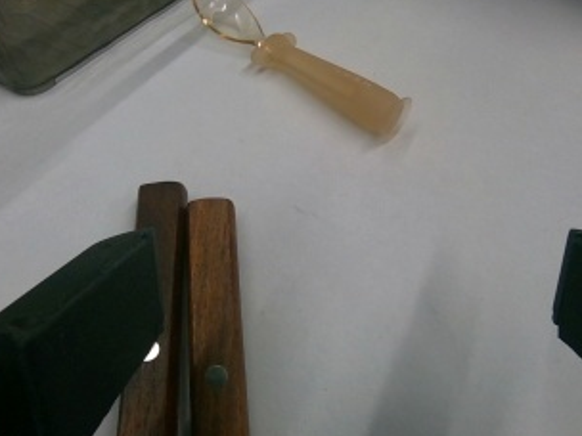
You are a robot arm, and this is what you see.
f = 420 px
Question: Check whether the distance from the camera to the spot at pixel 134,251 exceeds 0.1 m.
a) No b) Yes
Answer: a

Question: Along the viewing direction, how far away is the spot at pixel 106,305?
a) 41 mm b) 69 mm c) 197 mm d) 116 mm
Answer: b

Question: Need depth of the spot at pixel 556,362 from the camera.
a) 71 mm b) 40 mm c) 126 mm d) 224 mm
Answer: c

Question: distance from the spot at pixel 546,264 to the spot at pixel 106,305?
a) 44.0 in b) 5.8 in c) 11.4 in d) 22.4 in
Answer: b

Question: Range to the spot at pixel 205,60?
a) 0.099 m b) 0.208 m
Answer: b

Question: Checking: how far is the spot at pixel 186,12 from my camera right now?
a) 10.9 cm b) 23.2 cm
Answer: b

